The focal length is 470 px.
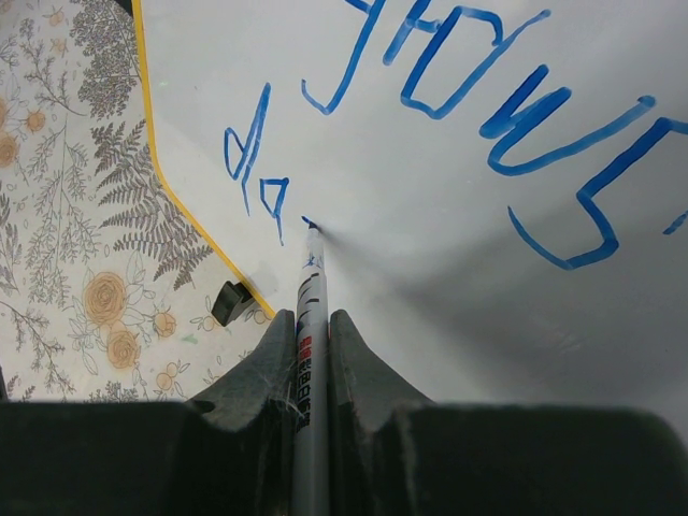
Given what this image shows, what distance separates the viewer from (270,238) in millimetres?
227

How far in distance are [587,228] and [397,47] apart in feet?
0.220

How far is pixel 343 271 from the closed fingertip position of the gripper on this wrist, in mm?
51

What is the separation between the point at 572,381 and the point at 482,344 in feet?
0.096

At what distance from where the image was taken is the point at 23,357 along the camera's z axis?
0.346 m

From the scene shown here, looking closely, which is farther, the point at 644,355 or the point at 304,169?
the point at 304,169

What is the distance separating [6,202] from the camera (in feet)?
1.225

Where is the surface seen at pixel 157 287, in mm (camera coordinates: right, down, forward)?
(-133, 21, 322)

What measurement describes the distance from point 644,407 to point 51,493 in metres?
0.139

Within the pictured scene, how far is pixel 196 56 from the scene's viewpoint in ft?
0.644

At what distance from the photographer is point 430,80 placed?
124 mm

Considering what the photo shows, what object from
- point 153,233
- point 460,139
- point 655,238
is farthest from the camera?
point 153,233

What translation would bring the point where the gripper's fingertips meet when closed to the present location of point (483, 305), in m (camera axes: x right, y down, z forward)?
(0.053, -0.005, 0.000)

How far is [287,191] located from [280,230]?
0.026 meters

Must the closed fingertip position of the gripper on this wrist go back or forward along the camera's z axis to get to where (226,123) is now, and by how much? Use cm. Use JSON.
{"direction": "forward", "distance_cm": 5.7}

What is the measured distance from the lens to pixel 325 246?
0.197 m

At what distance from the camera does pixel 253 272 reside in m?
0.263

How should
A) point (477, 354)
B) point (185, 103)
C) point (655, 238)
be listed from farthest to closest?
1. point (185, 103)
2. point (477, 354)
3. point (655, 238)

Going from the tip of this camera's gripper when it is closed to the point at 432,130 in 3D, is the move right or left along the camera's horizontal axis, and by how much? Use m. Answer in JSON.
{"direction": "right", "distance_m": 0.034}

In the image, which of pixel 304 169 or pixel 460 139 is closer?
pixel 460 139

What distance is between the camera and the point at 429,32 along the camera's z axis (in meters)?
0.118

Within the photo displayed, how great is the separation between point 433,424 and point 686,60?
0.090m

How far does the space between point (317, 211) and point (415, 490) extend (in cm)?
15.9

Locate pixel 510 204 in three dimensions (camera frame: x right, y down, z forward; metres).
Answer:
(0.043, -0.014, 0.124)

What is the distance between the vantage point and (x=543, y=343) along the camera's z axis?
138 millimetres

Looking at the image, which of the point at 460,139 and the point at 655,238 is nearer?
the point at 655,238

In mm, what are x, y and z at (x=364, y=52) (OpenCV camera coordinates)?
(6, -59, 134)
